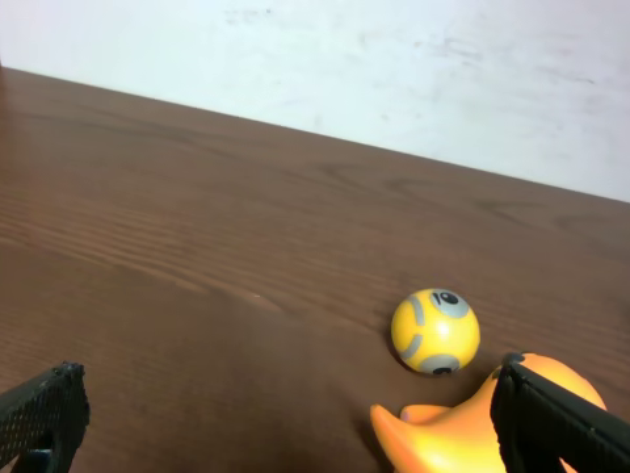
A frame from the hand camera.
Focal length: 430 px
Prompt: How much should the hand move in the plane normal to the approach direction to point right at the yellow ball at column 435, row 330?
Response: 9.7 cm to the right, 10.1 cm down.

